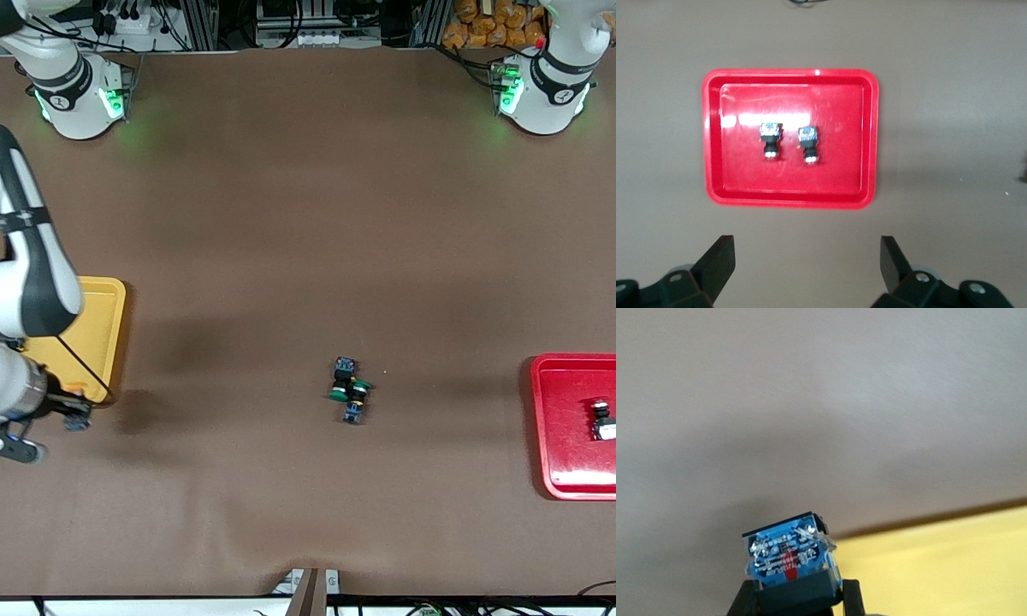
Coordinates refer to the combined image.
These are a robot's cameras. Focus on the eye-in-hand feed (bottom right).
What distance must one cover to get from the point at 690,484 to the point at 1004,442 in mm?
236

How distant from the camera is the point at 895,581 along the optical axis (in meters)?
0.272

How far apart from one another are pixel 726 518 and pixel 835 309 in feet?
0.565

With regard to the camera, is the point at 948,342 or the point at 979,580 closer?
the point at 948,342

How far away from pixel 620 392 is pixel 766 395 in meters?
0.108

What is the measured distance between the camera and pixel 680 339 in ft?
0.834

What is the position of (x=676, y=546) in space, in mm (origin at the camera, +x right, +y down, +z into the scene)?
(-113, 66, 274)

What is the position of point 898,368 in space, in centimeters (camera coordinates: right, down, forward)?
(5.4, -6.6, 25.2)

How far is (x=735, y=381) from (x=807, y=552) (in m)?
0.158

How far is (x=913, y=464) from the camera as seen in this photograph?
0.852 ft

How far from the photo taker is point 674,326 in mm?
253

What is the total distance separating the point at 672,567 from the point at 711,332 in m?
0.181

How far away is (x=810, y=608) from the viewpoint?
0.136 m

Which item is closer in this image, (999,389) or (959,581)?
(999,389)

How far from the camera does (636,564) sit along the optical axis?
277mm

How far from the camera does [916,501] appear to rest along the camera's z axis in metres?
0.263

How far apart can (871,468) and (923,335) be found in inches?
3.98

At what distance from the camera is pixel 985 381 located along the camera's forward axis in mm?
251

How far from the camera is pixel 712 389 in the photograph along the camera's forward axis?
25.8cm

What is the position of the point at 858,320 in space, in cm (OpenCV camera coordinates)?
(2.6, -9.9, 24.8)

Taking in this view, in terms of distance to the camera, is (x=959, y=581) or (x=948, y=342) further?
(x=959, y=581)
